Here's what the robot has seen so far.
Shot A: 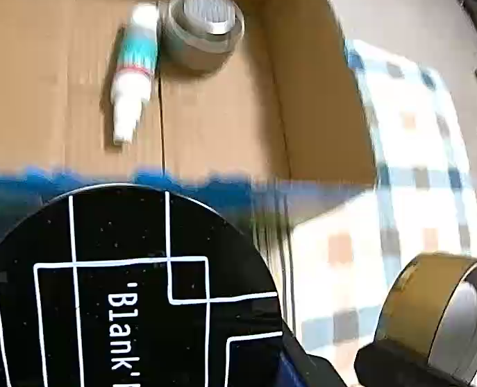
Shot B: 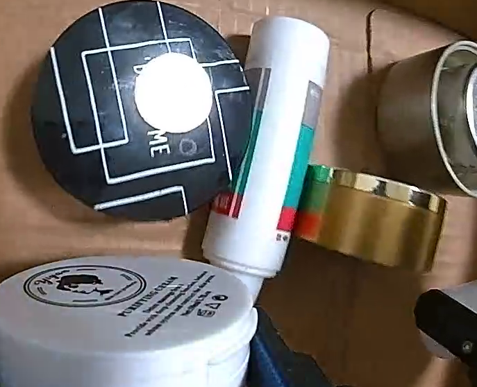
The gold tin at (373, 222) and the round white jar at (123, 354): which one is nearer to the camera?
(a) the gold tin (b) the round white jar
b
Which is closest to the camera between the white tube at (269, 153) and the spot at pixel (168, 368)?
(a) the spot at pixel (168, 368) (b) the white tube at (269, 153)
a
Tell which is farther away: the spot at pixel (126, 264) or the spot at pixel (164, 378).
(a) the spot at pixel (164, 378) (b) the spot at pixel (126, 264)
b
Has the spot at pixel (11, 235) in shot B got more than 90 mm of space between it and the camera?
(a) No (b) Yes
b
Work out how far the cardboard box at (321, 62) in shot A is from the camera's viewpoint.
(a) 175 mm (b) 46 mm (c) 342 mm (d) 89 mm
c
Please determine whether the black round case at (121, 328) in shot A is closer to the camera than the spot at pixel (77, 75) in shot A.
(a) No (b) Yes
b
